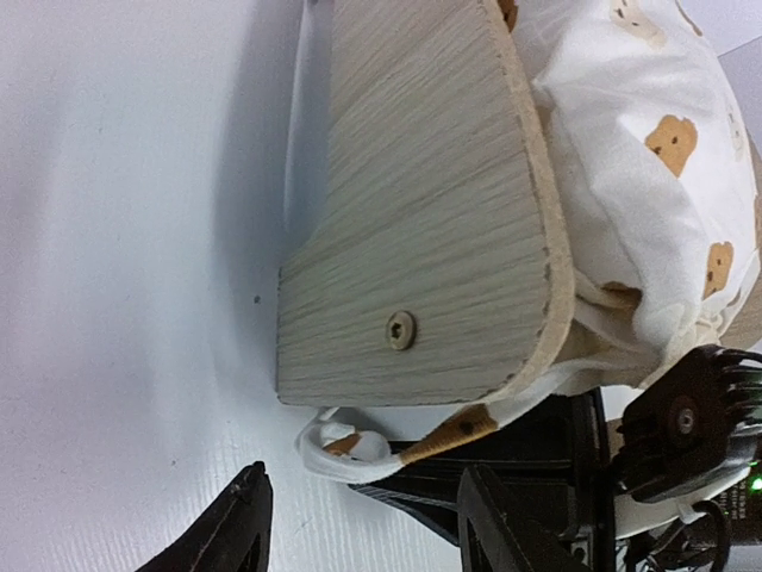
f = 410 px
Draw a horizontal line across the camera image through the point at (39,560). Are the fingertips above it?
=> yes
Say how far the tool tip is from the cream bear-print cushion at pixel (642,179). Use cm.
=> 12.4 centimetres
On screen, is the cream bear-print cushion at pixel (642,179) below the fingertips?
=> no
